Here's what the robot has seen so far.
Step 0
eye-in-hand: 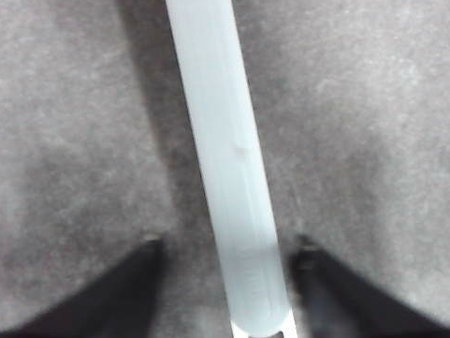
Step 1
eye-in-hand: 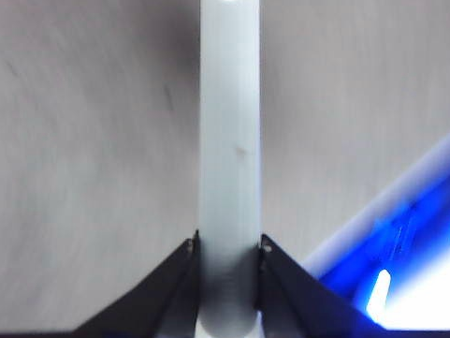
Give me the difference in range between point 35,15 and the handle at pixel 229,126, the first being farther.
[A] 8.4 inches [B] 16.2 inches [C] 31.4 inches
A
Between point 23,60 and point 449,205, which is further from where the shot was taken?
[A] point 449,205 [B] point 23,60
B
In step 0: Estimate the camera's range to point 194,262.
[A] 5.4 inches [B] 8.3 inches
A
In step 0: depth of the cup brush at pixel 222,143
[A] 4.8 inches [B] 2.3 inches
A
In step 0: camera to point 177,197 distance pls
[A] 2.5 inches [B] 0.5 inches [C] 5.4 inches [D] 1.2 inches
C
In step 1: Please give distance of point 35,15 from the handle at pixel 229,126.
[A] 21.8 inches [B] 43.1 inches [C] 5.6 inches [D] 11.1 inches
D
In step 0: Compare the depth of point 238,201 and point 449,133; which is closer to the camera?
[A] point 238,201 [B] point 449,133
A
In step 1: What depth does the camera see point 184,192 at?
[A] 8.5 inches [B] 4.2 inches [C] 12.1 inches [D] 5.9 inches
C
